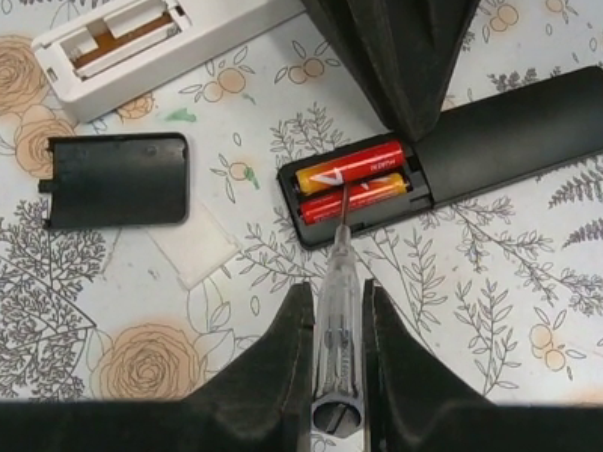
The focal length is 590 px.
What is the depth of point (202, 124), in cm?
25.5
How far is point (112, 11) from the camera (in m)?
0.24
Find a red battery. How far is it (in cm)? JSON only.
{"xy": [383, 157], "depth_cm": 23.9}
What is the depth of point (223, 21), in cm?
24.6
